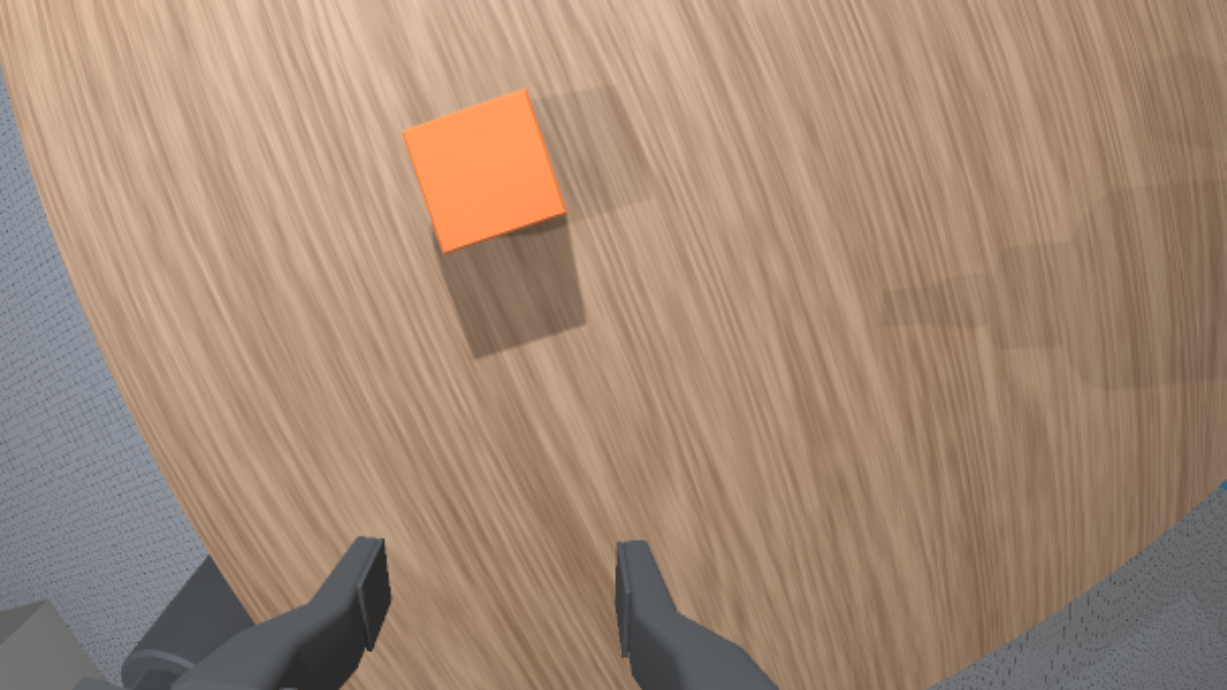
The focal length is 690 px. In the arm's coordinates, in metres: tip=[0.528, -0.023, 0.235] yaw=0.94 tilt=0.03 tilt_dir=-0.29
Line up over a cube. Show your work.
Cube: pixel (484, 170)
Spot straight below the gripper: (529, 317)
Error right in the picture ≈ -0.013 m
Error up in the picture ≈ 0.066 m
Picture right, in the arm's axes = (cos(yaw), sin(yaw)) = (cos(0.94), sin(0.94)) = (0.590, 0.808)
Picture up, in the arm's axes = (-sin(yaw), cos(yaw)) = (-0.808, 0.590)
Move = error right · picture right + error up · picture up = -0.013 · (0.590, 0.808) + 0.066 · (-0.808, 0.590) = (-0.061, 0.028) m
New position = tip + move = (0.528, -0.023) + (-0.061, 0.028) = (0.467, 0.005) m
Length of the move = √((-0.061)² + 0.028²) = 0.067 m
Lined up already (within 0.02 m)? 0.067 ≥ 0.02, so no
